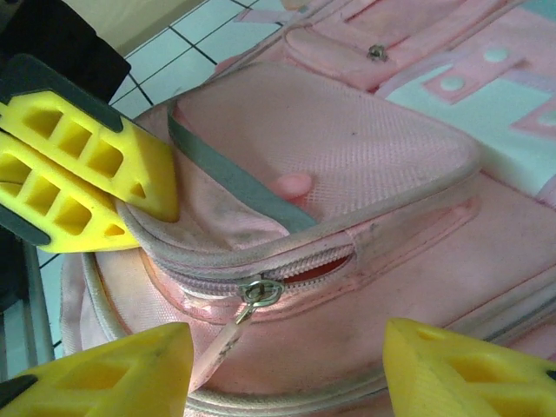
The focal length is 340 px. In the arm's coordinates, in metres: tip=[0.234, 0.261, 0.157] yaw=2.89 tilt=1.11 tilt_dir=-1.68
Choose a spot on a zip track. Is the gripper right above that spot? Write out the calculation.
Zip track: pixel (287, 271)
Spot straight below the gripper: (310, 363)
Gap right in the image: about 0.001 m
Gap up in the image: about 0.020 m
Image right, in the arm's axes = (cos(yaw), sin(yaw)) = (cos(2.89), sin(2.89)) = (-0.969, 0.249)
Image up, in the arm's axes = (-sin(yaw), cos(yaw)) = (-0.249, -0.969)
Move = gap right * image right + gap up * image up = 0.001 * (-0.969, 0.249) + 0.020 * (-0.249, -0.969) = (-0.006, -0.019) m
Goal = tip + move = (0.234, 0.261) + (-0.006, -0.019) = (0.228, 0.242) m
Length of the move = sqrt((-0.006)^2 + (-0.019)^2) = 0.01992 m
Lined up (within 0.02 m)? 0.01992 < 0.02, so yes
